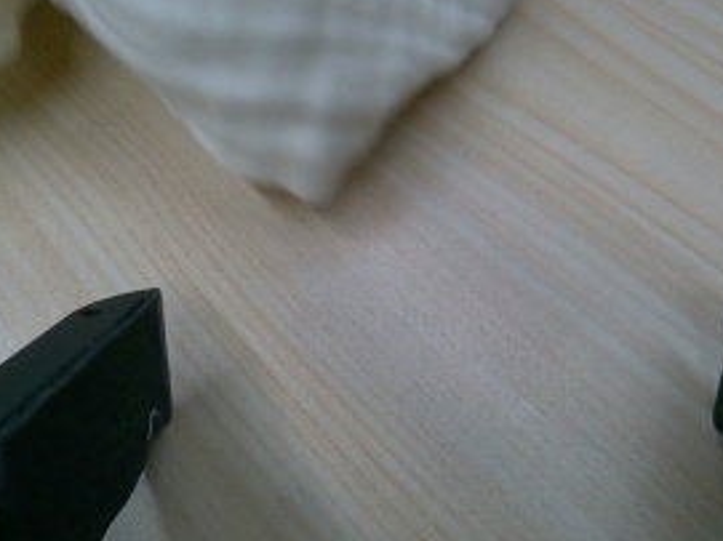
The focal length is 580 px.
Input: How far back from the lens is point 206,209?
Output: Estimated at 11.8 centimetres.
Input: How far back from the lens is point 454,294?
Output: Estimated at 10.8 centimetres.
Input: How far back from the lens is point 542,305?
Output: Estimated at 10.6 centimetres.
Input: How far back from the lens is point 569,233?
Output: Estimated at 11.2 centimetres.
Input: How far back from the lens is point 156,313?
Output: Estimated at 7.9 centimetres.
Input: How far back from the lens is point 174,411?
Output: Estimated at 10.0 centimetres.
